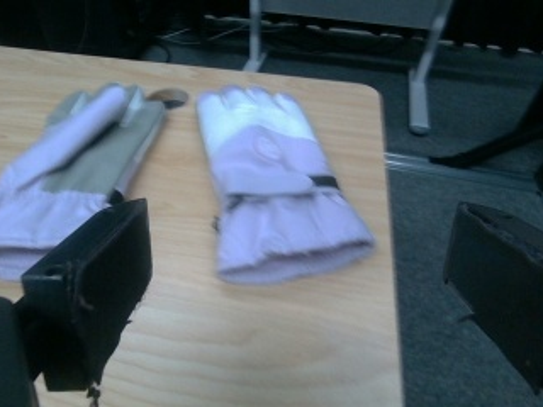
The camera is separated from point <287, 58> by one hundred eighty-one centimetres.
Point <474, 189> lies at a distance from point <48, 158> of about one hundred twenty-seven centimetres.
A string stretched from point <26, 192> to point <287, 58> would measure one hundred seventy centimetres.
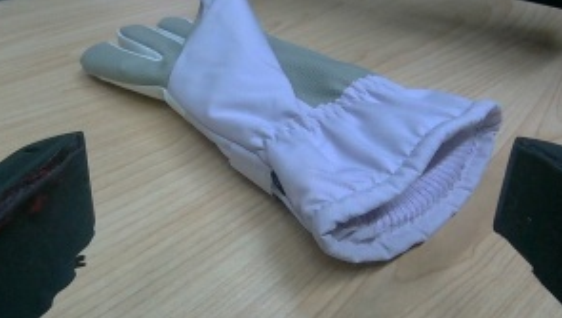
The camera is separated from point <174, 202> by eighteen centimetres.
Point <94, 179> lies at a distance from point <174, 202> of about four centimetres.
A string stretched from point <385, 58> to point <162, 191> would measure twenty centimetres.
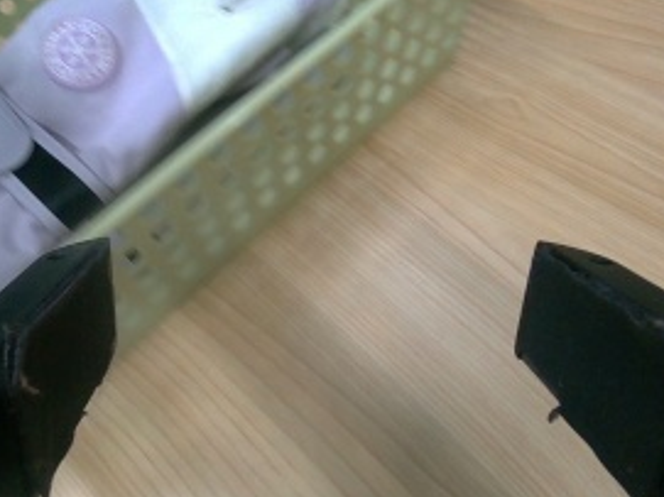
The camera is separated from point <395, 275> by twenty-three centimetres.
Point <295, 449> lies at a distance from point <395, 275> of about eight centimetres.
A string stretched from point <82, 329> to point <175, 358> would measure fourteen centimetres.
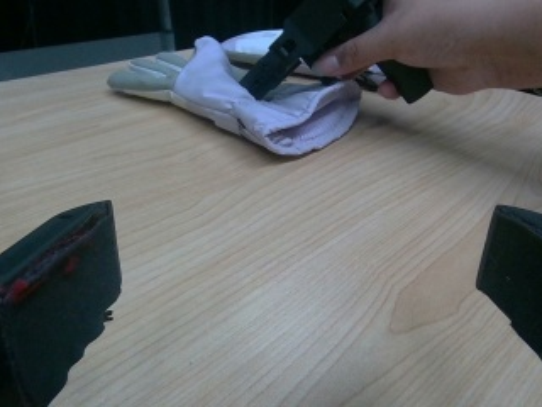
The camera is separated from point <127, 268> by eighteen centimetres.
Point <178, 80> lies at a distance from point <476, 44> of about twenty-three centimetres.
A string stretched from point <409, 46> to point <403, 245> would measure fourteen centimetres.
